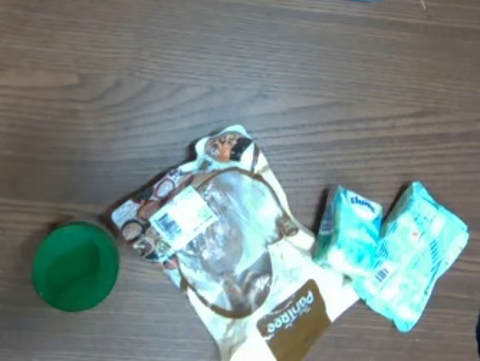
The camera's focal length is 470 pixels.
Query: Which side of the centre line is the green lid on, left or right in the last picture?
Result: Left.
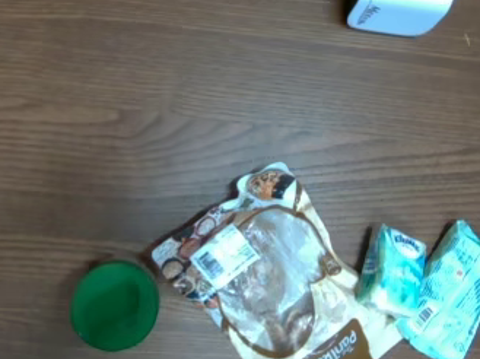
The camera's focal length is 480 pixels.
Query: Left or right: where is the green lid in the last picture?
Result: Left.
